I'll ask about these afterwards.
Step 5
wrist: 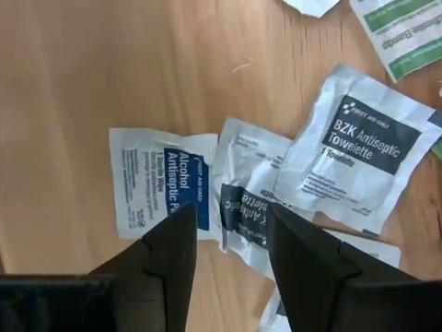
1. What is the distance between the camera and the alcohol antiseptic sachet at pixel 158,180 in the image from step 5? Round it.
Approx. 0.12 meters.
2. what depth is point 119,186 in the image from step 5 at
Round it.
Approx. 0.13 meters.
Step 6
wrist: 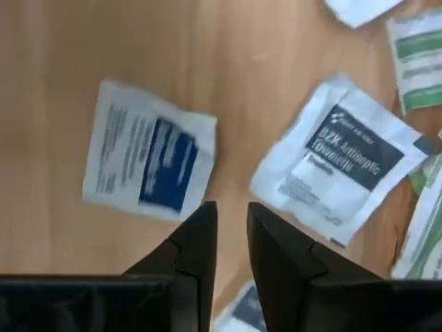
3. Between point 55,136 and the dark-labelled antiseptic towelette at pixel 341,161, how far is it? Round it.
Approx. 0.11 meters.
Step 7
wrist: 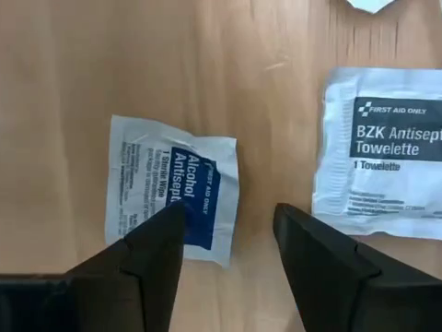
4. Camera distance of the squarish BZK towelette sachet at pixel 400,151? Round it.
Approx. 0.10 meters.
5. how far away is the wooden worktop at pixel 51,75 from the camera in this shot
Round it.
Approx. 0.10 meters.
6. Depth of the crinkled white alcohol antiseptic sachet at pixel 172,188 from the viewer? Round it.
Approx. 0.10 meters.
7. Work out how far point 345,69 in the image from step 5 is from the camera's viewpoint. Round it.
Approx. 0.12 meters.
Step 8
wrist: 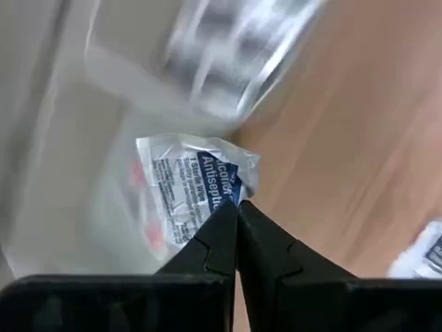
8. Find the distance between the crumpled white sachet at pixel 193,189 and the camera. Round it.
Approx. 0.11 meters.
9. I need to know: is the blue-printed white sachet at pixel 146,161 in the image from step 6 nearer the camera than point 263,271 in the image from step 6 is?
No.
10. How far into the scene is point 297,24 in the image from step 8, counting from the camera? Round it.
Approx. 0.21 meters.
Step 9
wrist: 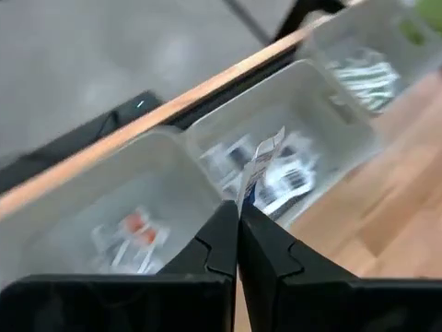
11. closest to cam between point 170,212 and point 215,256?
Point 215,256.
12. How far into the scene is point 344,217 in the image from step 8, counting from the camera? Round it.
Approx. 0.22 meters.
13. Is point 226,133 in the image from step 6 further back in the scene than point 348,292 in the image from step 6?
Yes.
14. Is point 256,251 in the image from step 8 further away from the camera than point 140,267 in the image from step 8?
No.
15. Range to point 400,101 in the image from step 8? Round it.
Approx. 0.20 meters.
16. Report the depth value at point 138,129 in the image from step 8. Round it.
Approx. 0.28 meters.
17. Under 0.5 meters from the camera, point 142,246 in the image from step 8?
Yes.
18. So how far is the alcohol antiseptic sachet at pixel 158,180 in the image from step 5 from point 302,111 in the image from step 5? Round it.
Approx. 0.07 meters.
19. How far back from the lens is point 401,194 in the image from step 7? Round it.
Approx. 0.10 meters.
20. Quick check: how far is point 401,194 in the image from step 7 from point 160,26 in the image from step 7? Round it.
Approx. 0.10 meters.
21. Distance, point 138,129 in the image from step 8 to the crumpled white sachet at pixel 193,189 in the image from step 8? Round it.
Approx. 0.19 meters.
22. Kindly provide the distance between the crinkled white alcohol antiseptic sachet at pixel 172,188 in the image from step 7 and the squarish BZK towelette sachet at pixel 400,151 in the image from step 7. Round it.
Approx. 0.08 meters.
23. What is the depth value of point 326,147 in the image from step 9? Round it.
Approx. 0.41 meters.
